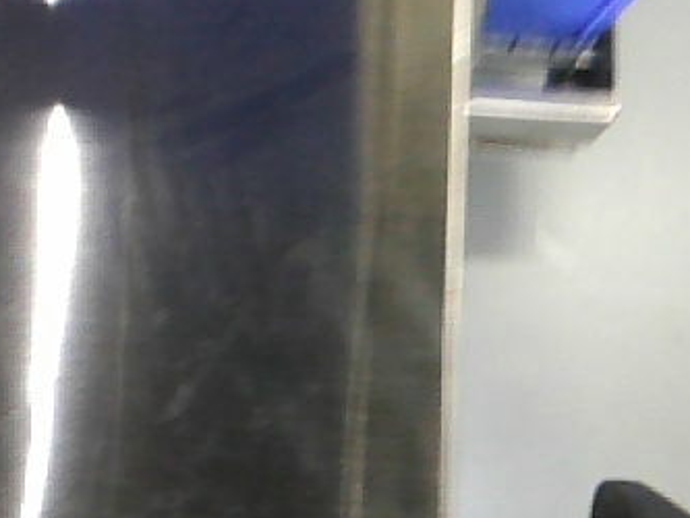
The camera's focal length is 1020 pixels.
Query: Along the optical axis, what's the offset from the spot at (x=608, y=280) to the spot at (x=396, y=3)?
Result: -753 millimetres
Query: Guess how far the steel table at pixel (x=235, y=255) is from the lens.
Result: 293 millimetres
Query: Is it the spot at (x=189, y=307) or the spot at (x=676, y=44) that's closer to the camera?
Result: the spot at (x=189, y=307)
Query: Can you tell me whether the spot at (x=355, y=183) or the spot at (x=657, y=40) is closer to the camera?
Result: the spot at (x=355, y=183)
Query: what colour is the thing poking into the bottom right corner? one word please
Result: black
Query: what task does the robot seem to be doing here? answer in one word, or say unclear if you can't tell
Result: unclear
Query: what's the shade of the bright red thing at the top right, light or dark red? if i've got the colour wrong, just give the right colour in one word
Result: blue
